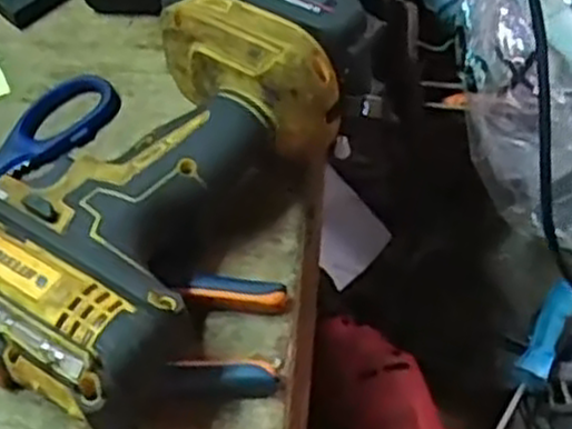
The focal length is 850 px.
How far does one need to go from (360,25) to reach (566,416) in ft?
1.308

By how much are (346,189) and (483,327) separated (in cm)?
16.1

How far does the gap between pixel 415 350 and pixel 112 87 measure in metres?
0.353

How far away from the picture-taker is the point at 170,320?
0.321m

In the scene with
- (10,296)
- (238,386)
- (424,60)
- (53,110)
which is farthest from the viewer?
(424,60)

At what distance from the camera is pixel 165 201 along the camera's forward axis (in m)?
0.360

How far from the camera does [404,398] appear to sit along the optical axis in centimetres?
62.0

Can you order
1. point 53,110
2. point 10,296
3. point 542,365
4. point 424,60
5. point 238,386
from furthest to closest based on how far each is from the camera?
1. point 424,60
2. point 542,365
3. point 53,110
4. point 238,386
5. point 10,296

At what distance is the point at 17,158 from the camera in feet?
1.441

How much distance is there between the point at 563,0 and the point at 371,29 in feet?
1.300

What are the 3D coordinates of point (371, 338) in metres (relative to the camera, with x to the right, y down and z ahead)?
(0.065, 0.094, 0.656)

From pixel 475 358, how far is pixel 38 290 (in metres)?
0.445

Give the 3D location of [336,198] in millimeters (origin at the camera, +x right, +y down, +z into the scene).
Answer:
(44, -14, 734)

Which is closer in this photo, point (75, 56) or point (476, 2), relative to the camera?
point (75, 56)

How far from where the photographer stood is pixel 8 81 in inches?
18.71

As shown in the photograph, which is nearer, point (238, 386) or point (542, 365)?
point (238, 386)

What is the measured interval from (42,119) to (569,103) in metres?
0.416

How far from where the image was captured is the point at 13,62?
1.583 ft

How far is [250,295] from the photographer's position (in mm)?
372

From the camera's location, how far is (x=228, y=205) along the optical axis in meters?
0.417

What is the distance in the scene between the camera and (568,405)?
0.649 meters

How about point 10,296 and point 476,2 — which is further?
point 476,2

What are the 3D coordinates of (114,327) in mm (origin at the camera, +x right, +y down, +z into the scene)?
(-62, 40, 309)
